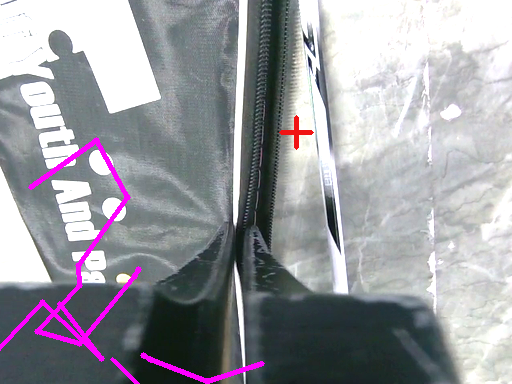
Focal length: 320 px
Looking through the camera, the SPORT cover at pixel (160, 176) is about 17.0 centimeters away.
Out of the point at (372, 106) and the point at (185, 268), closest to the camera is the point at (185, 268).
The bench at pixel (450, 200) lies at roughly 14.1 centimeters from the camera.
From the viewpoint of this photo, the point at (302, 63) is 13.5 centimeters away.
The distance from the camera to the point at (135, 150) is 16.8 centimeters.
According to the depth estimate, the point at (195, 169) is 16.4 centimeters from the camera.
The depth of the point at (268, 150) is 14.5 centimeters.
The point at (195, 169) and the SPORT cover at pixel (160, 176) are 2.1 centimeters apart.
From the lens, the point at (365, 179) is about 14.6 centimeters away.
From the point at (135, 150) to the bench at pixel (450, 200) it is 15.6 centimeters.
